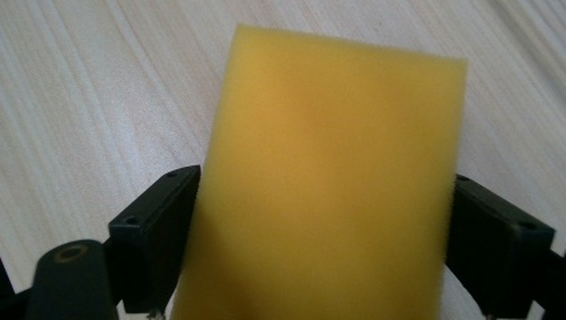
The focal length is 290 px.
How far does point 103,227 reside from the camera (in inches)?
4.46

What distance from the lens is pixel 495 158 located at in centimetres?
10.9

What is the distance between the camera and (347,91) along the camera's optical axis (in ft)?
0.24

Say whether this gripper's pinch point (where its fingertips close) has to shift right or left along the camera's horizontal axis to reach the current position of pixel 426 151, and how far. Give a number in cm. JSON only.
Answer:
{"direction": "right", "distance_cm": 2.8}

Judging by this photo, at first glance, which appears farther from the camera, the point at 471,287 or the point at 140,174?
the point at 140,174

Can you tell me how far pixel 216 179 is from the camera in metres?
0.07

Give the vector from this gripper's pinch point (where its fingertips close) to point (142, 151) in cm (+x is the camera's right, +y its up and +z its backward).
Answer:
(-6.5, 1.0, -0.4)

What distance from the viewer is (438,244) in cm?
7.3

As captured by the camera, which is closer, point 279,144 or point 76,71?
point 279,144

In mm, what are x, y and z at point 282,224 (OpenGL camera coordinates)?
(0, -16, -73)

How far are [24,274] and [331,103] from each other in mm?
133

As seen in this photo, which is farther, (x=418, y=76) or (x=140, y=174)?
(x=140, y=174)

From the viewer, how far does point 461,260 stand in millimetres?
74

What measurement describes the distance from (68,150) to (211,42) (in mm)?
73

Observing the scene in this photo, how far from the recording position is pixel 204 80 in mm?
118

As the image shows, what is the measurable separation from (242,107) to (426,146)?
0.05 m

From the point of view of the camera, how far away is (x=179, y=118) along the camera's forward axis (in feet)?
0.38

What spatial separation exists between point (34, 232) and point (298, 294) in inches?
4.39

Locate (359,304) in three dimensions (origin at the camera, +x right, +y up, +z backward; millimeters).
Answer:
(19, -35, -70)

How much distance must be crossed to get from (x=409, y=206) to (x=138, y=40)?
12.2 cm

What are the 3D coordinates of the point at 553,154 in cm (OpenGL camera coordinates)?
(10.2, 0.2, -10.9)

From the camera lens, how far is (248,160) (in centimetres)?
7.4

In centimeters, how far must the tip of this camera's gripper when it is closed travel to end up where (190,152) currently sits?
4.6

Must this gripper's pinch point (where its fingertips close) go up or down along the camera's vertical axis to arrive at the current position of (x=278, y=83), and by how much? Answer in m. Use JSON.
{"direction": "up", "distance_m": 0.026}
